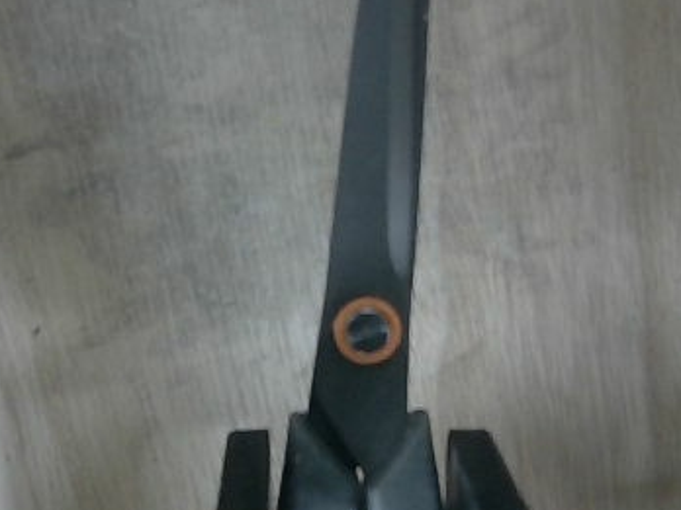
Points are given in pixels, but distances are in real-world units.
distance from the spot at (47,467) to the spot at (423,370) - 94 mm
3D dist the spot at (333,436) to the spot at (629,210) - 107 mm
the spot at (597,167)-the spot at (333,436) closer to camera - The spot at (333,436)
